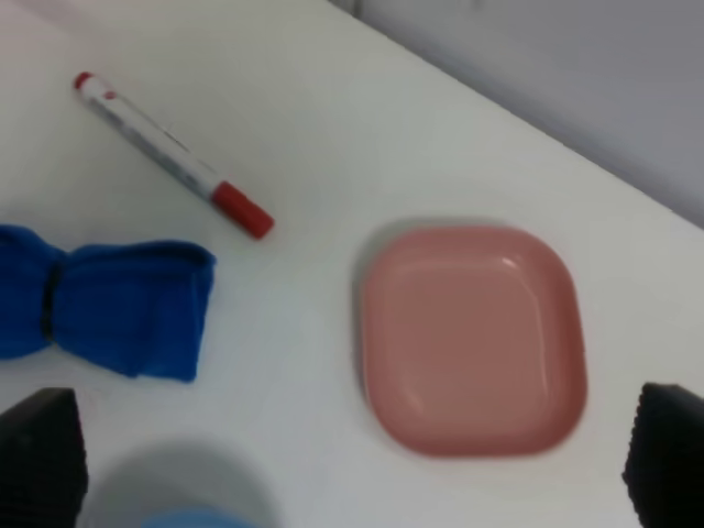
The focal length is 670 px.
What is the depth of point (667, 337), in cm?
41.9
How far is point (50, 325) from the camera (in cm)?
33.2
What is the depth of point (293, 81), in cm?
43.1
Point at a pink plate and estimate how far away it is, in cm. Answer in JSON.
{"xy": [473, 336], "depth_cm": 39.8}
